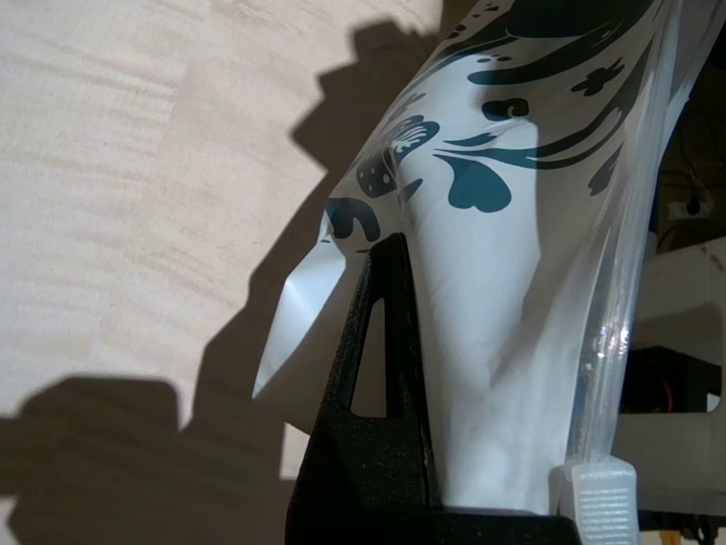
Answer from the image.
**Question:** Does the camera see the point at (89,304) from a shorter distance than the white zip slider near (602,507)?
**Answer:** no

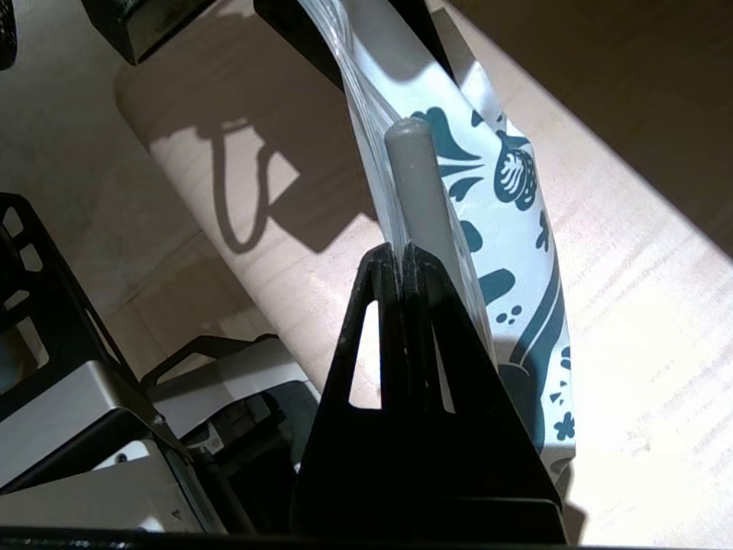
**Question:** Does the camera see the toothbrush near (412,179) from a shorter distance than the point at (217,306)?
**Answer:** yes

